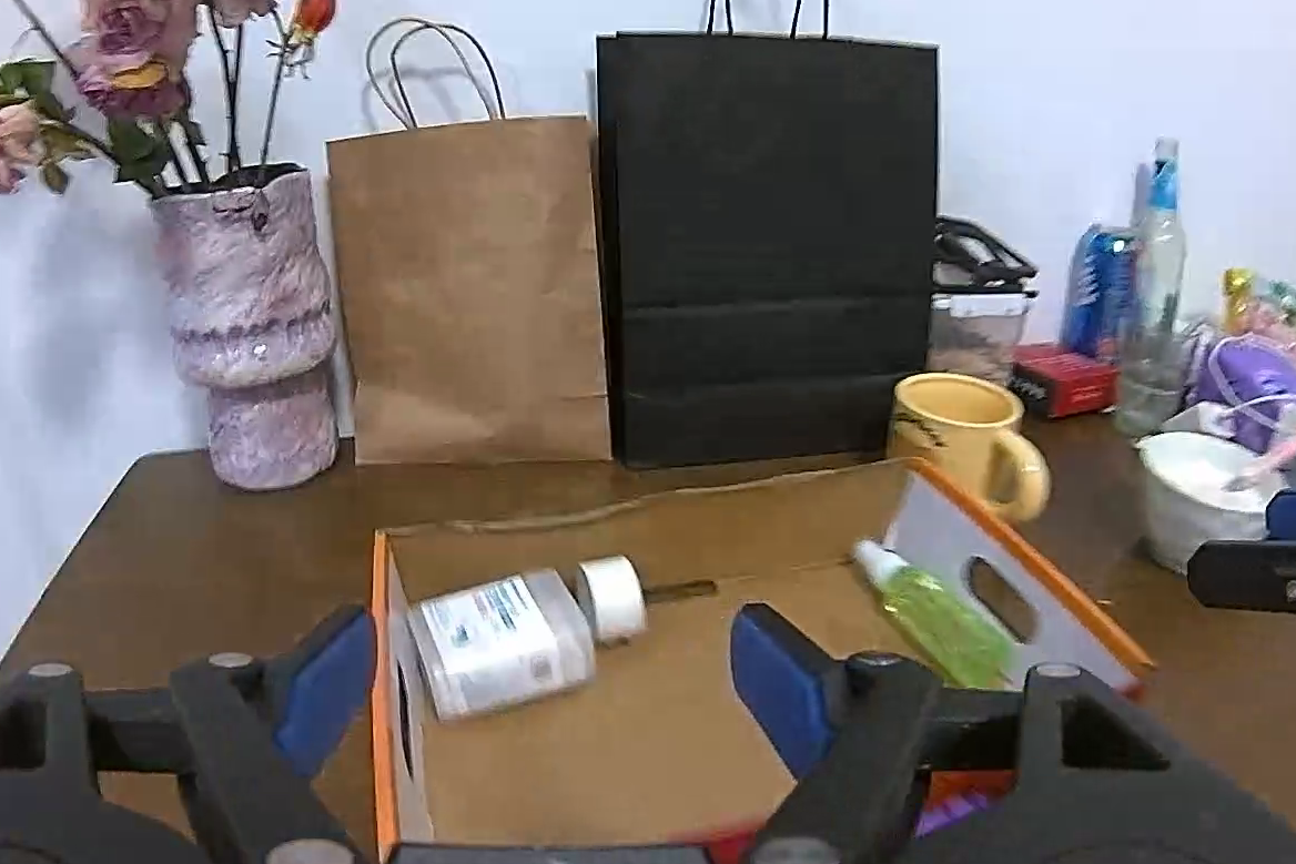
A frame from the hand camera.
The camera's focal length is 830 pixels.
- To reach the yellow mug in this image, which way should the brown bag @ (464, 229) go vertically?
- Down
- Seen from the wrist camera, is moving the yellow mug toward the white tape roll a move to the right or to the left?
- Left
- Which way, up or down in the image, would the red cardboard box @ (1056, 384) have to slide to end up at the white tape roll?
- Down
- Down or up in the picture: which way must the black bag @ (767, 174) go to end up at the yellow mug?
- Down
